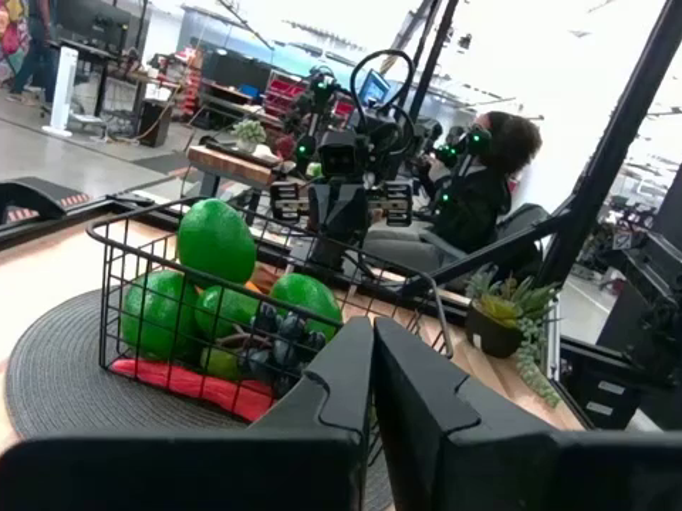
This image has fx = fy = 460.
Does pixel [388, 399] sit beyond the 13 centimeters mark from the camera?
nope
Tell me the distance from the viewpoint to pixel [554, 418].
around 57 centimeters
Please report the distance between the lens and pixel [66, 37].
around 490 centimeters
